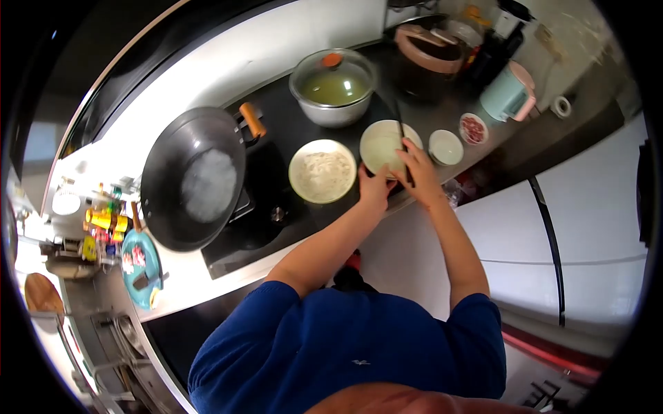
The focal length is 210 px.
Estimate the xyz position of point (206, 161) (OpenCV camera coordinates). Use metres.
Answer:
(-0.371, -0.099, 0.558)

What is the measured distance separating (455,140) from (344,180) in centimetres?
37.0

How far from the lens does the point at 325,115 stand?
0.51m

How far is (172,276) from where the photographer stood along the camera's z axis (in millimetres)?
596

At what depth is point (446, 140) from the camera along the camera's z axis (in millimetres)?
550

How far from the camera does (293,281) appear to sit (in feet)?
1.11

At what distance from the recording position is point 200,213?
52.8 cm

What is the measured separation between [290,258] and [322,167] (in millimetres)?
235

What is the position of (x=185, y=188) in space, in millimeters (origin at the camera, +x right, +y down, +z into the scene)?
(-444, -16, 542)

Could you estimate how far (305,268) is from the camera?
1.148ft

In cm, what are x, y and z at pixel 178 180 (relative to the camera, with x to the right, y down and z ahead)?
(-45.6, -4.1, 52.0)

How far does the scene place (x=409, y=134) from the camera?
477mm

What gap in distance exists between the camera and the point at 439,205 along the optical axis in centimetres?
40.0

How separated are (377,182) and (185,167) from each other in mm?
568

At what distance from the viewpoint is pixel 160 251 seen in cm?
60.4
